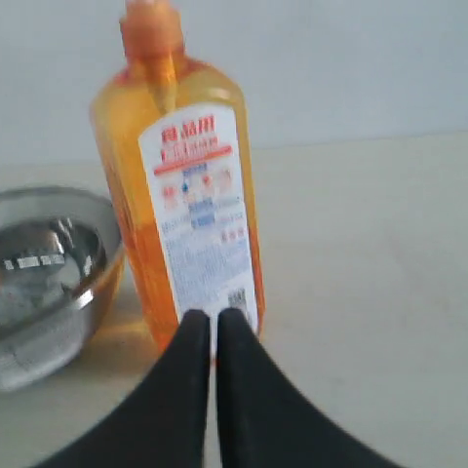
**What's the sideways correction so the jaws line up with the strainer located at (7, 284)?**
left: 0.178 meters

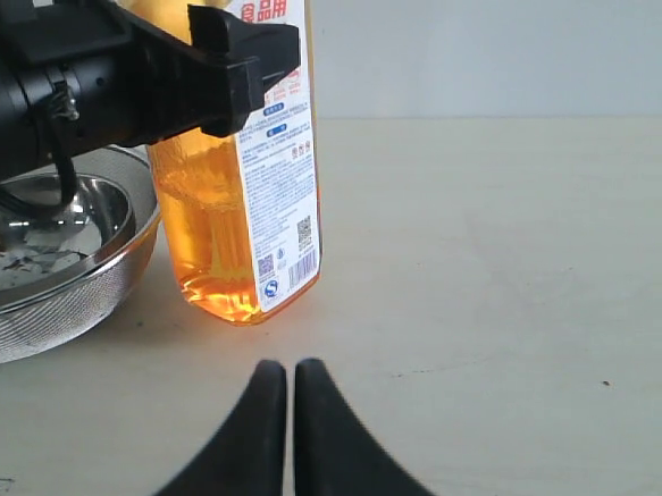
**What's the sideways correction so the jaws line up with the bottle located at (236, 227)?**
left: 0.029 meters

